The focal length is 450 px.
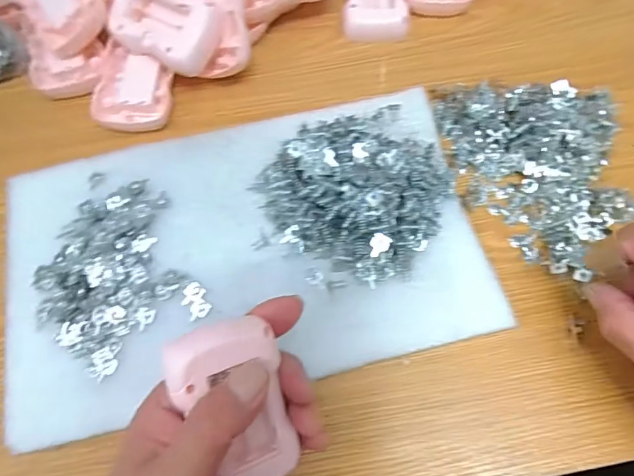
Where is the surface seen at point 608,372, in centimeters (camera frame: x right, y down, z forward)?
(18.2, 8.4, 27.5)

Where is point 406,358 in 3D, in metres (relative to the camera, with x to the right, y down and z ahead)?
(0.056, 0.075, 0.274)

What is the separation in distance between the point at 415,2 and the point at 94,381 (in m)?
0.370

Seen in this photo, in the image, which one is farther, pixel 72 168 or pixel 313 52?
pixel 313 52

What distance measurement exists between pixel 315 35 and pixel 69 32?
0.616 ft

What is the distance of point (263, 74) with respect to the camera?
0.367m

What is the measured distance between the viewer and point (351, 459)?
25.7 centimetres

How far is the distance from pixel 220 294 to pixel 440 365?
144 millimetres

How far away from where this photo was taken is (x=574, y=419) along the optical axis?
26.2 centimetres

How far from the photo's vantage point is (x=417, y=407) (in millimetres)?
265

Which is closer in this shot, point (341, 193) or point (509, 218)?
point (341, 193)

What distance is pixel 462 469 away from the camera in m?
0.252

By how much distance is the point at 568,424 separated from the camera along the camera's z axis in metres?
0.261

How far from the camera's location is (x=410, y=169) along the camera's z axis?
0.974 feet

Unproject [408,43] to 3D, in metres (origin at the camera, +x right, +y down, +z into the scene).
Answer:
(0.074, -0.158, 0.371)

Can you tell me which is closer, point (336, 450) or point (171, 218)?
point (336, 450)

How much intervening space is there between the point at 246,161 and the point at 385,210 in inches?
4.27

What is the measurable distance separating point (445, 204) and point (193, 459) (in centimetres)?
21.5

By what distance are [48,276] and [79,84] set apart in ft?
0.510

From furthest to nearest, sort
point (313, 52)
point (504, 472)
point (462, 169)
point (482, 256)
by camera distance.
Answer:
point (313, 52) → point (462, 169) → point (482, 256) → point (504, 472)

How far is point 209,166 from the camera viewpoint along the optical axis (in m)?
0.322

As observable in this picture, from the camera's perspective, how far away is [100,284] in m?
0.288

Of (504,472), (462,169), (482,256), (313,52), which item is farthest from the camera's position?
(313,52)
